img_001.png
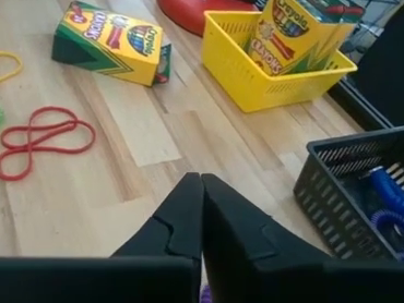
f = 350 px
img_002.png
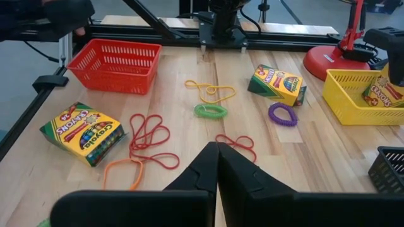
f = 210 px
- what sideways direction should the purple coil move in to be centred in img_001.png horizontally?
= left
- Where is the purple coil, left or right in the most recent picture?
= right
